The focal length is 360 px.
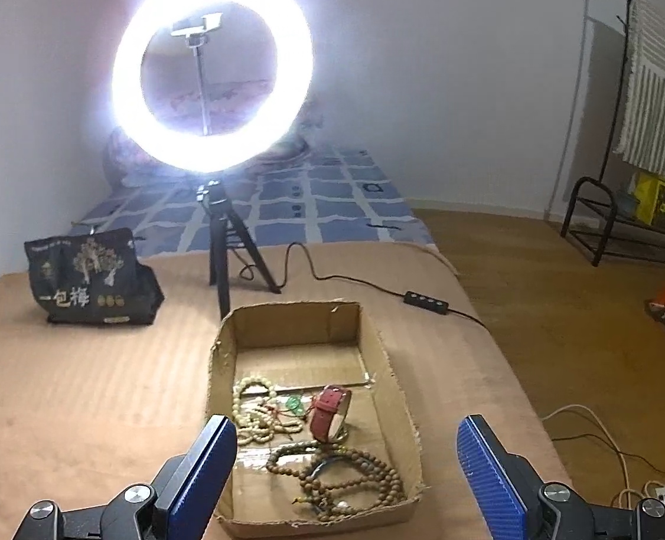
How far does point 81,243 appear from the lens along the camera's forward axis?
17.25 inches

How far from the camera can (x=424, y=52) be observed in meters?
1.45

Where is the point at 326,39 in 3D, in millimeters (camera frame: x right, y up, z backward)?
(-38, 1043, -1399)

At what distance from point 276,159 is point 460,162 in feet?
3.30

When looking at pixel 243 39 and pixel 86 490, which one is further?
pixel 243 39

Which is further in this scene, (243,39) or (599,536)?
(243,39)

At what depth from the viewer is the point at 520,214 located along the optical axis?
1895 millimetres

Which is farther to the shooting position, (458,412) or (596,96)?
(596,96)

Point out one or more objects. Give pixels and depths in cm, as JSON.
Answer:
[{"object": "shallow brown cardboard tray", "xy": [378, 378], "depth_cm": 37.2}, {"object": "black tripod", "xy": [218, 214], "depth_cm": 47.3}, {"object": "tan bedcover", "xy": [58, 404], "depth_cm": 34.6}, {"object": "red leather strap watch", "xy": [329, 411], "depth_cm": 30.3}, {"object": "black printed bag", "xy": [91, 279], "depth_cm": 46.3}, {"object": "small green pendant", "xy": [293, 404], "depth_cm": 36.8}]

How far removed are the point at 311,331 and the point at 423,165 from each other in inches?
58.98

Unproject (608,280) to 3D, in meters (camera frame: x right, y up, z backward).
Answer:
(1.271, 0.005, -1.333)

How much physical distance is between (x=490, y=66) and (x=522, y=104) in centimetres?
26.8

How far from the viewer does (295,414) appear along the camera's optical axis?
35.8cm

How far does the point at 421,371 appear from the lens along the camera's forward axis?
1.394 ft

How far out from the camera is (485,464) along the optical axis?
0.08m

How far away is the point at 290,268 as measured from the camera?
0.64m

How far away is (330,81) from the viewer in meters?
1.50

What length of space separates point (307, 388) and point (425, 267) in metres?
0.36
